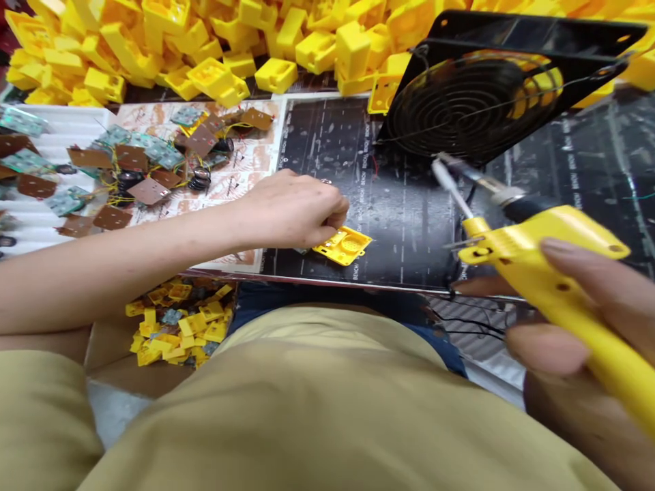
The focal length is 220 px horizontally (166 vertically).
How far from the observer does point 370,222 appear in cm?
25.6

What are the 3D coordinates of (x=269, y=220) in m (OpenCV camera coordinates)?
(-0.038, -0.022, 0.134)

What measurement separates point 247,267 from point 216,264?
1.51 inches

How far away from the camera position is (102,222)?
0.211m

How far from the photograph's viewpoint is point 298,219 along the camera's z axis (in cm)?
14.5

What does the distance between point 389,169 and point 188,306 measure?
20.76 inches

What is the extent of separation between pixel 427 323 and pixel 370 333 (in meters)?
0.163

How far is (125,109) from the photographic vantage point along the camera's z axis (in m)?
0.282

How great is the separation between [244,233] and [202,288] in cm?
48.0

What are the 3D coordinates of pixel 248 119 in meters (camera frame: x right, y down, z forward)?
(-0.100, -0.212, 0.258)

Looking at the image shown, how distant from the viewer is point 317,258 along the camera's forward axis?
0.795 feet

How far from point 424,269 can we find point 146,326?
0.610m

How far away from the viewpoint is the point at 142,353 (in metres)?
0.458

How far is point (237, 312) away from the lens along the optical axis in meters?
0.398

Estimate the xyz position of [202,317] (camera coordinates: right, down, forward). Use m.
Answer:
(-0.264, 0.203, 0.417)

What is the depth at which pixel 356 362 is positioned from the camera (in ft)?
0.605

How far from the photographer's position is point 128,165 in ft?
0.722
